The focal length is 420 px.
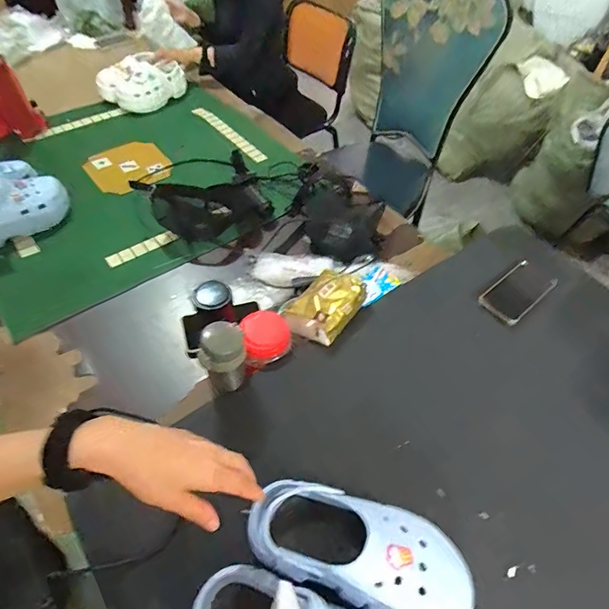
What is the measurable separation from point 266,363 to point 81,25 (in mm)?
1593

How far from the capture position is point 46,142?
1.185m

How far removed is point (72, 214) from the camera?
1.037 metres

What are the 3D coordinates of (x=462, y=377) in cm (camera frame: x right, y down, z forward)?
(29.1, 13.5, 78.2)

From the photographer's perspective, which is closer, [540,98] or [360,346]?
[360,346]

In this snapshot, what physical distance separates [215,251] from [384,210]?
1.416 feet

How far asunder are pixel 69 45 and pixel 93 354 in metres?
1.273

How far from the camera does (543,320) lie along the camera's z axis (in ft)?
2.544

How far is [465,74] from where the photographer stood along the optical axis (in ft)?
4.701

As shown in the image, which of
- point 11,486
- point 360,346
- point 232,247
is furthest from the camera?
point 232,247

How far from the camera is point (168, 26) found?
5.085 ft

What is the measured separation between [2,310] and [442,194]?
2.125 meters

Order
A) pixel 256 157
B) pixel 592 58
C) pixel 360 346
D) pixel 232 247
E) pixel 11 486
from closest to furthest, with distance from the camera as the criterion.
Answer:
pixel 11 486
pixel 360 346
pixel 232 247
pixel 256 157
pixel 592 58

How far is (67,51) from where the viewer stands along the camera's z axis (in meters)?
1.511

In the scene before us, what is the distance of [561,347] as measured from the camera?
2.488ft

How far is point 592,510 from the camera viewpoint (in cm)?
68.1

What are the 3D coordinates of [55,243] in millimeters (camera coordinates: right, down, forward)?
(-594, -145, 1011)

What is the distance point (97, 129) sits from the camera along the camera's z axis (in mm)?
1314

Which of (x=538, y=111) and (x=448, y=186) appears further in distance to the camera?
(x=448, y=186)

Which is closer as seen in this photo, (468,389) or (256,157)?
(468,389)

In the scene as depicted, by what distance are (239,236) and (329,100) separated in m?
1.325

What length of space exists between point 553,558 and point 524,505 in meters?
0.080

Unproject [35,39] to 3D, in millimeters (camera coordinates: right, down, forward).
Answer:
(-924, -910, 1457)
